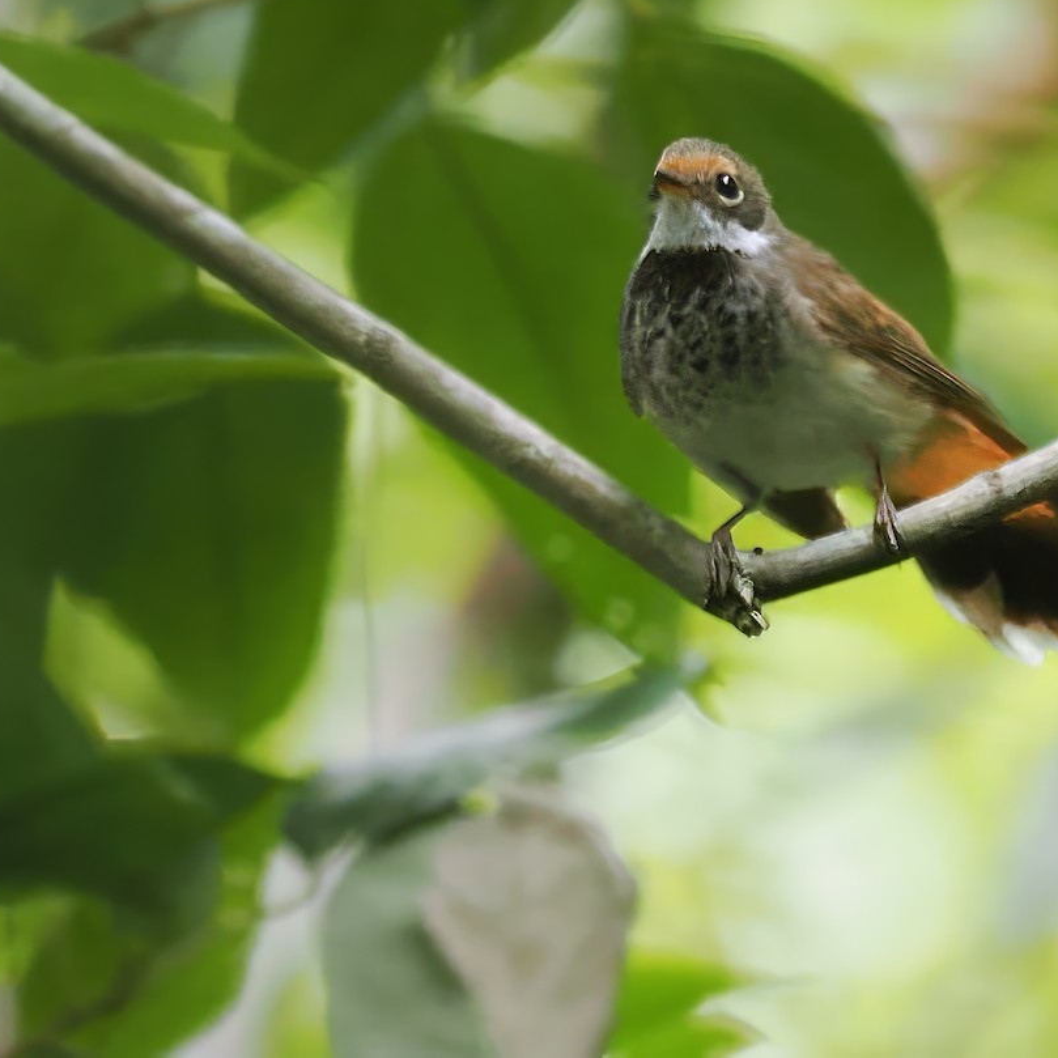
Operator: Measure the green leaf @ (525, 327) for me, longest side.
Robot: 10.7 cm
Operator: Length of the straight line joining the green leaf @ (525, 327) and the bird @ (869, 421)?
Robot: 6.8 cm
